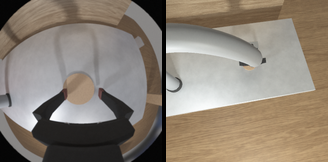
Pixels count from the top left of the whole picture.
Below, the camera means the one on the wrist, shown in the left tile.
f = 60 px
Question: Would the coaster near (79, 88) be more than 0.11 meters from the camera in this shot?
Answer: Yep

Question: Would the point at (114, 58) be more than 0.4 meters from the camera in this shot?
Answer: Nope

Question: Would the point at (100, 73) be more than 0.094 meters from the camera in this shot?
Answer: Yep

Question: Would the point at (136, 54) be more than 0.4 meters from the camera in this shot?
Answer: Nope

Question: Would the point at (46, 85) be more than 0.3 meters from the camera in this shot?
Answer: Nope

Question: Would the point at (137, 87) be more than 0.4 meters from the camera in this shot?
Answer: Nope

